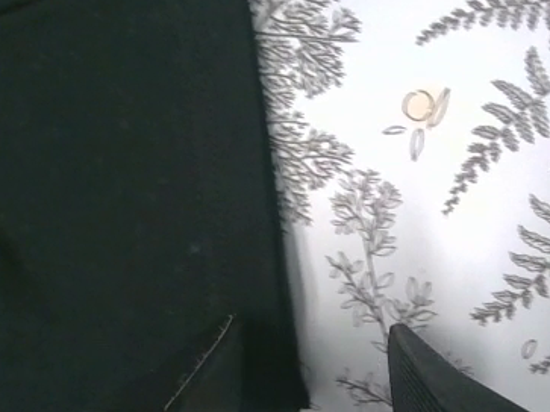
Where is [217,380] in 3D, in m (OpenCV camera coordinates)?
(-0.011, 0.034, 0.113)

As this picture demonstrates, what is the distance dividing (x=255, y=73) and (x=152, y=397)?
95mm

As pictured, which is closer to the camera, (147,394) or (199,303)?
(147,394)

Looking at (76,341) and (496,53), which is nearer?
(496,53)

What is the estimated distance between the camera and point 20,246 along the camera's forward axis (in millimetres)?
177

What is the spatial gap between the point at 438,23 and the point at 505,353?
0.085 m

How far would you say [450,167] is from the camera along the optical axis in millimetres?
149

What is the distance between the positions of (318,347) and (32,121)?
0.103 meters

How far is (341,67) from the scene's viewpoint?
156mm

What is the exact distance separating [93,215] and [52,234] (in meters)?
0.014

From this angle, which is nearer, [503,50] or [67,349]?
[503,50]

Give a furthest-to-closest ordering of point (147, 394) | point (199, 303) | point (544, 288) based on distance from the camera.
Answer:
point (199, 303) → point (544, 288) → point (147, 394)

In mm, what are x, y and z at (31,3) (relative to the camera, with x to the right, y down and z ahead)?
(-67, -55, 173)

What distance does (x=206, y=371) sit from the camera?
0.106m

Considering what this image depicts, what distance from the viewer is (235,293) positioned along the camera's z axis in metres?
0.162

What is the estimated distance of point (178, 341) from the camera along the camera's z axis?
0.166 m

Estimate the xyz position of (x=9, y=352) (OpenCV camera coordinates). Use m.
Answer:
(-0.079, 0.044, 0.179)

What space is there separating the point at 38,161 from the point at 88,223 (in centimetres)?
2.3

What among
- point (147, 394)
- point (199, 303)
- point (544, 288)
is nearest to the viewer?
point (147, 394)

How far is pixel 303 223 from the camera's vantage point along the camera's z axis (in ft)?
0.522

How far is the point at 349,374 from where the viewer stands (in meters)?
0.156

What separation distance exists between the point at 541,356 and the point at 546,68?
0.235 ft

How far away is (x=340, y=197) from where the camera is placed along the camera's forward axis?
15.7 cm
